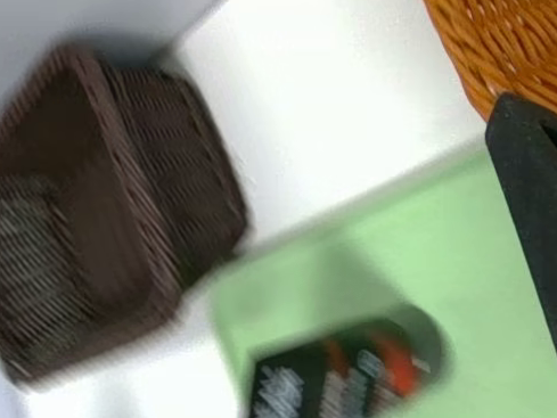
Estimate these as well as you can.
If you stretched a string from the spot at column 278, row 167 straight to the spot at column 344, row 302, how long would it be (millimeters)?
My estimate is 95 millimeters.
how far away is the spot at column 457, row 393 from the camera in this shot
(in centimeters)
Roughly 41.9 centimeters.
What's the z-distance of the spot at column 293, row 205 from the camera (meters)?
0.482 meters.
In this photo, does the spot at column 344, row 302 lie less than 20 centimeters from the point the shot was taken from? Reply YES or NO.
NO
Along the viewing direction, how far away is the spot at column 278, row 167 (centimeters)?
Around 48.8 centimeters.
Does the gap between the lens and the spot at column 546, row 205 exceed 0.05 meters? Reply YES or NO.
YES
